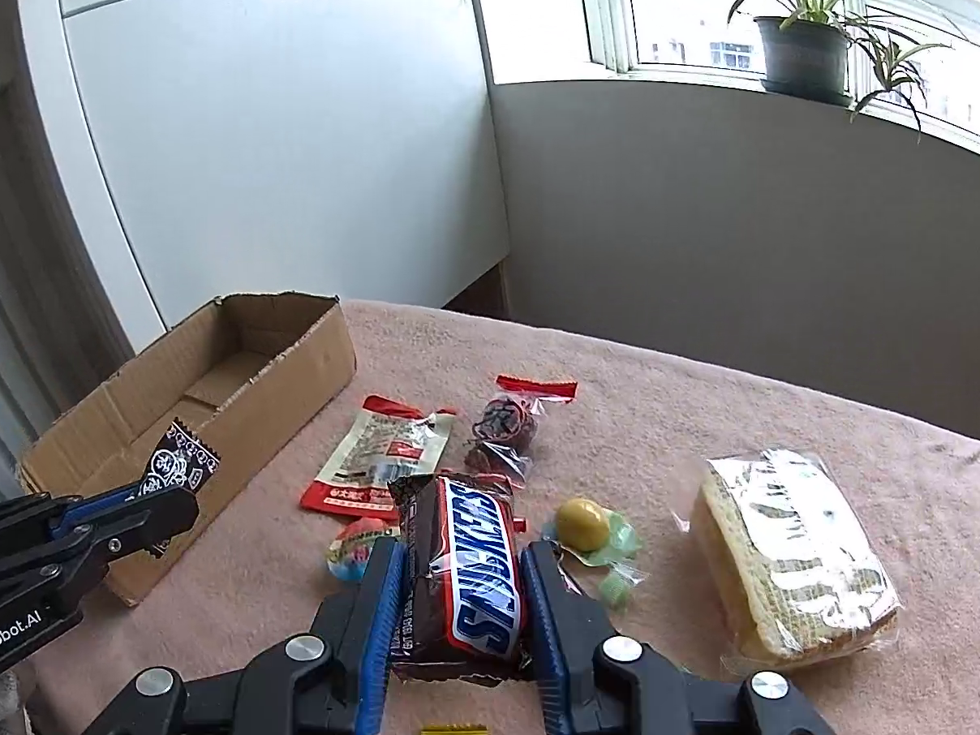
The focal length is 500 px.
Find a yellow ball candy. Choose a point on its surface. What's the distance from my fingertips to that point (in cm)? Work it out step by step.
Where the fingertips would meet: at (459, 563), depth ≈ 12.9 cm
Yellow ball candy: at (582, 523), depth ≈ 23.7 cm
Forward = object depth − fingertip depth = 23.7 − 12.9 = 10.8 cm
Right of the fingertips ≈ 6.1 cm
Down from the fingertips ≈ 1.1 cm
Distance = √(forward² + right² + down²) = √(10.8² + 6.1² + 1.1²) = 12.5 cm
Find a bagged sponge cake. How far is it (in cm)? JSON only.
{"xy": [807, 593], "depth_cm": 15.9}
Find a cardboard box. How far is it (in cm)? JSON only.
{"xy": [257, 380], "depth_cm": 29.6}
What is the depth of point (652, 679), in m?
0.064
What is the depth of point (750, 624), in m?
0.165
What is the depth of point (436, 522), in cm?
10.7
